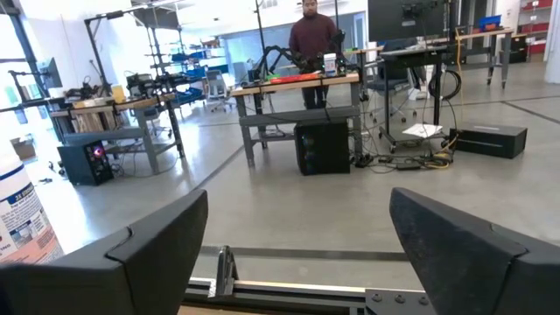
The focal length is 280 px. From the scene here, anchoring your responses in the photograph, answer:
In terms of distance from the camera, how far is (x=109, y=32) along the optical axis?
3971mm

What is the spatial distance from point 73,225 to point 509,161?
328.2 cm

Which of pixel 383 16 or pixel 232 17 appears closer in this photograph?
pixel 383 16

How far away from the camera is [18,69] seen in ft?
11.43

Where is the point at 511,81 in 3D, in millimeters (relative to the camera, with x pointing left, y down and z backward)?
(-3340, -1067, -4042)

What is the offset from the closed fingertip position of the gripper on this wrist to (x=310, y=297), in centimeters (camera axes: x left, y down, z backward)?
(-2.3, 13.2, -19.2)

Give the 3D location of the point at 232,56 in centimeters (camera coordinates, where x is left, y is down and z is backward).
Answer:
(76.2, -163.6, -466.8)

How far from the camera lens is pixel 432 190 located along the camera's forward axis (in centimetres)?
185.4

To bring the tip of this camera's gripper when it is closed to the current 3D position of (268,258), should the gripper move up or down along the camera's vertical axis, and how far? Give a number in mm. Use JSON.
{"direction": "down", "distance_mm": 511}

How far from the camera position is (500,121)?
2707 millimetres

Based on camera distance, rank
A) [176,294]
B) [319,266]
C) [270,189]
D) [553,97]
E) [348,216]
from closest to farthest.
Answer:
[176,294]
[319,266]
[348,216]
[270,189]
[553,97]

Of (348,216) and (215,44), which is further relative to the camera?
(215,44)

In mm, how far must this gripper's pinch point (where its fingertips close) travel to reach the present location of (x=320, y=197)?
1924

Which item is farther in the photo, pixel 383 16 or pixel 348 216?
pixel 383 16

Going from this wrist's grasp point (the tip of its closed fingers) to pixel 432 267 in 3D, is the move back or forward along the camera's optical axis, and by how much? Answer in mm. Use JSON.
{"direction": "back", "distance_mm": 25}

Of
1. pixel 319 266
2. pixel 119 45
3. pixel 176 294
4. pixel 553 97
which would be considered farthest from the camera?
pixel 119 45

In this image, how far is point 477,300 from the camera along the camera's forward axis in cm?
6.8

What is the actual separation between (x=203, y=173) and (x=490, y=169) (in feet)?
7.45

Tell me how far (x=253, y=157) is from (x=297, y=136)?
61.7 cm

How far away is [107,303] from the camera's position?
2.09 inches

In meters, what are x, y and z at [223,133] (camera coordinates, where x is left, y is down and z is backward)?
(0.733, -0.302, -3.790)

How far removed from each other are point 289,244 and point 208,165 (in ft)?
4.92

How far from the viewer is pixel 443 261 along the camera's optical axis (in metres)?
0.08

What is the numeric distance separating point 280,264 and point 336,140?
3.884 feet

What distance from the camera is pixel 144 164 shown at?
10.507ft

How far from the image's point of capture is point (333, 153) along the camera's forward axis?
2313 mm

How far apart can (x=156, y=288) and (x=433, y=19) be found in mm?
3111
